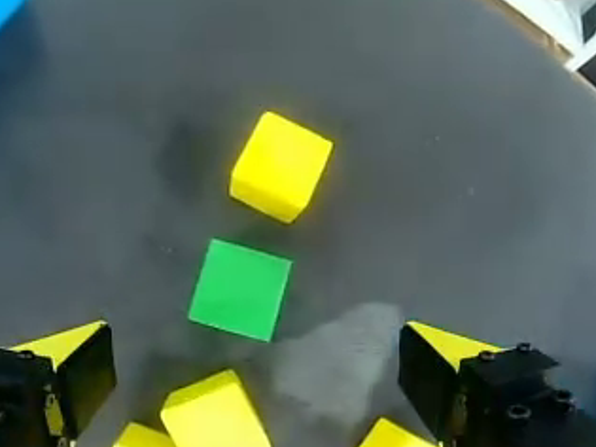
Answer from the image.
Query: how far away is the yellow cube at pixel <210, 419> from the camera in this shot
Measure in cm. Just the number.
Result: 11.8
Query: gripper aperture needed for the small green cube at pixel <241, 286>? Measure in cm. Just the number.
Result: 2.9
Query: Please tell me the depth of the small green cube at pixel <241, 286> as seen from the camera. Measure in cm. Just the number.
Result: 13.4
